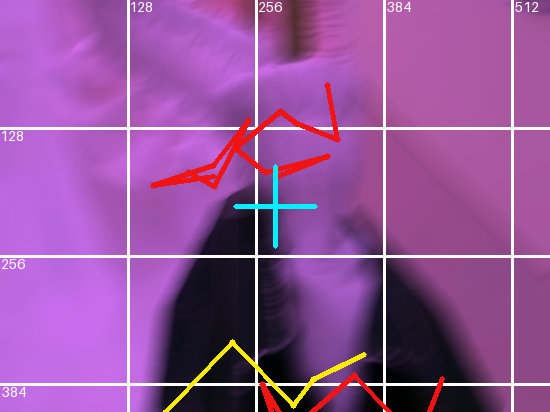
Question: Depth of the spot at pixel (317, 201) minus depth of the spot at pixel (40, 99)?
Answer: Approximately -7.8 inches.

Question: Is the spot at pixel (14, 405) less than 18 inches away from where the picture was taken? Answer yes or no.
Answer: Yes.

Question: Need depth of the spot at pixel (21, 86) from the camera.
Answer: Approximately 10.5 inches.

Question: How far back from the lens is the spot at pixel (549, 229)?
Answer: Approximately 14.4 inches.

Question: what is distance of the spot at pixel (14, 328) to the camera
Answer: Approximately 8.6 inches.

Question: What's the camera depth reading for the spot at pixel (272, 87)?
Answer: Approximately 2.7 inches.

